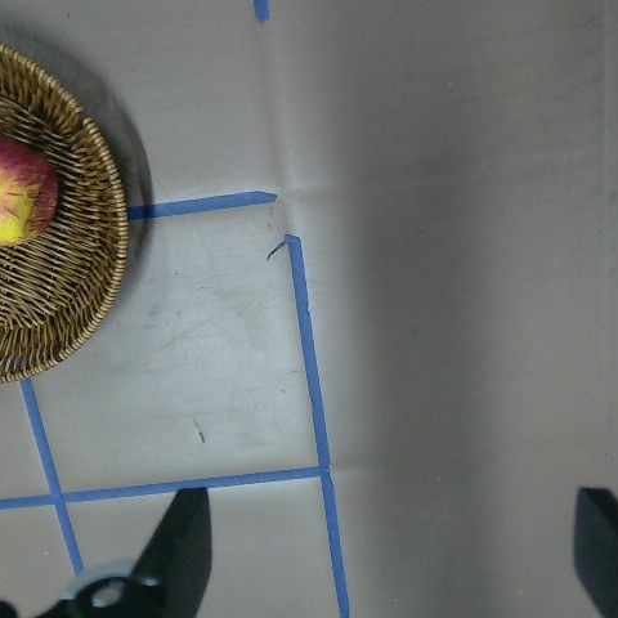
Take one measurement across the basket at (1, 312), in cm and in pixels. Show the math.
Real size ≈ 22.8 cm
Edge pixels: (21, 54), (21, 377)
Size in the image = 377 − 54 = 323 px
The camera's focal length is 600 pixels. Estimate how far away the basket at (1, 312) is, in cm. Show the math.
Depth = focal length × real size / size in the image = 600 × 22.8 / 323 = 42.4 cm
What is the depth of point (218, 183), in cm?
44.9
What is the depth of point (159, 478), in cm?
51.7
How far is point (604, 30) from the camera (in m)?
0.417
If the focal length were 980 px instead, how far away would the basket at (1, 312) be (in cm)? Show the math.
Depth = focal length × real size / size in the image = 980 × 22.8 / 323 = 69.2 cm
